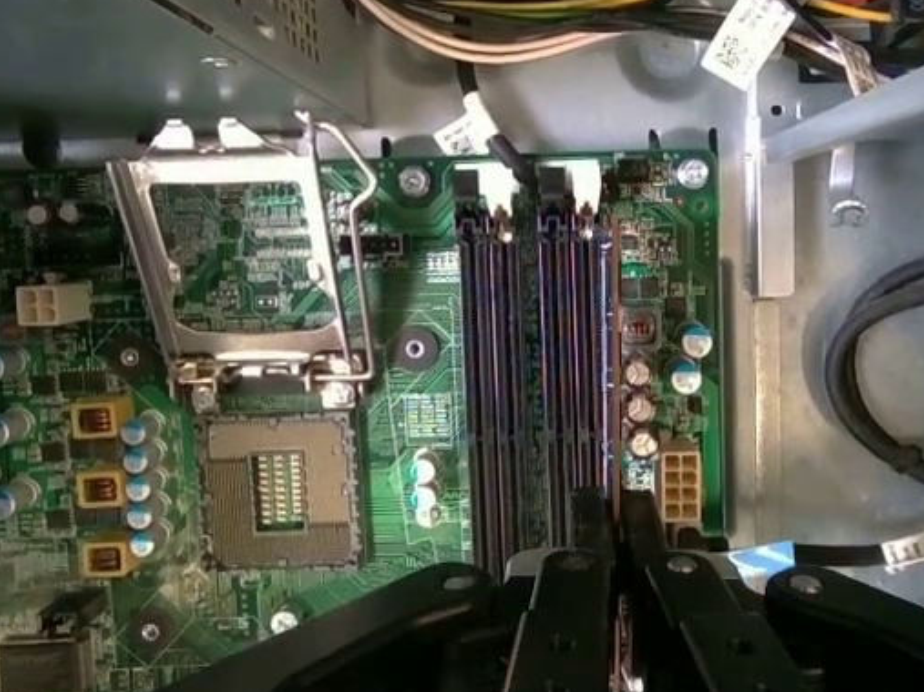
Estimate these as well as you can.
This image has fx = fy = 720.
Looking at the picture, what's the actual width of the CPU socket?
4.0 centimeters
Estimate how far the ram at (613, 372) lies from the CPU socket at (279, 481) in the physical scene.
9.3 centimeters
